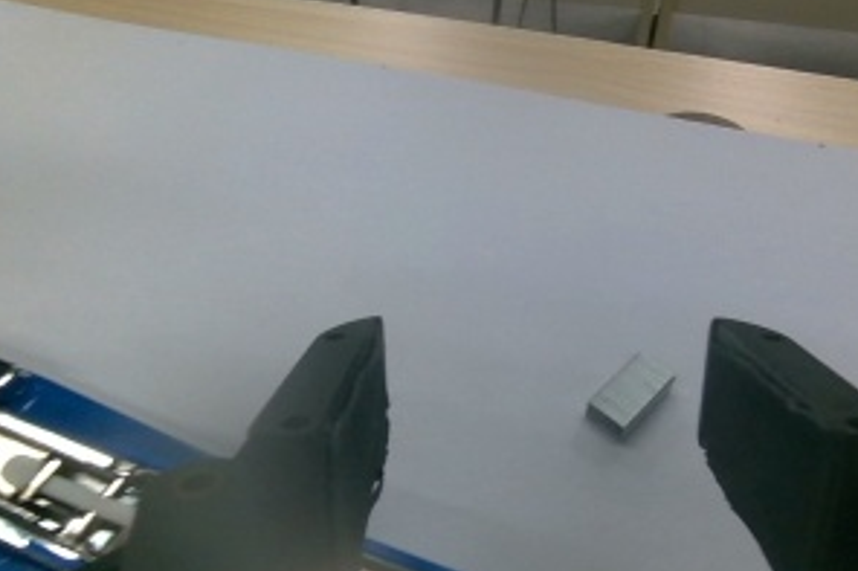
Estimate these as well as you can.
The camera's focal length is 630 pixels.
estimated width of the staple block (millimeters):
14
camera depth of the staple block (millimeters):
172
